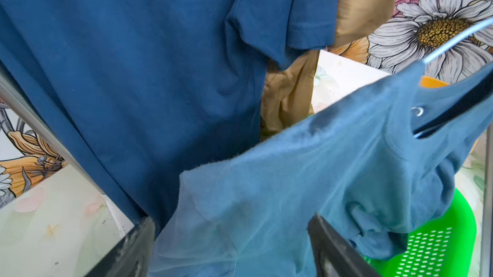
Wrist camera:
Moving straight along its axis, the tool tip reaches the level of the green basket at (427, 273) after 8.2 cm.
Relative to the gripper's fingertips, the navy t-shirt at (134, 37) is positioned 11.5 cm left, 6.0 cm up and 18.2 cm forward.
Aligning the TCP with the green basket requires a shift to the right.
Seen from the wrist camera, the green basket sits off the gripper axis vertically, at 19.8 cm down.
